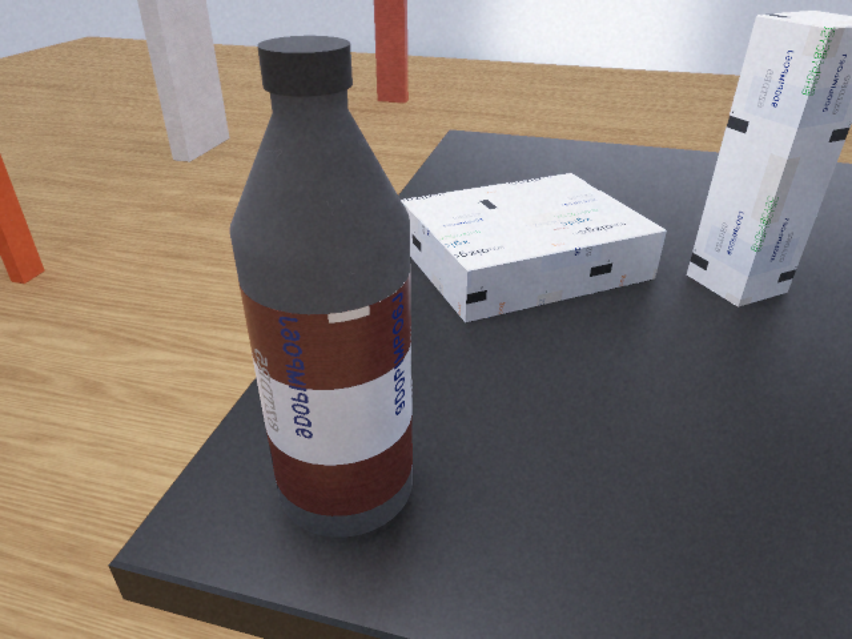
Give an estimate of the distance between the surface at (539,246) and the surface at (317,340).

10 in

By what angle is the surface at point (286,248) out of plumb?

27 degrees

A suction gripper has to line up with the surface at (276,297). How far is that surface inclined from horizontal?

90 degrees

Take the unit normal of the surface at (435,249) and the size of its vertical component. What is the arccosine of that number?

89 degrees

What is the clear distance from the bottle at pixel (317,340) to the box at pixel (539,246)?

5 in

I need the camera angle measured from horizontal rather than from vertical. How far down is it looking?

34 degrees

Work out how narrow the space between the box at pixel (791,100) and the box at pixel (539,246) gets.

1 in

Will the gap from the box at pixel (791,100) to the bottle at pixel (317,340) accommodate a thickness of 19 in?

no

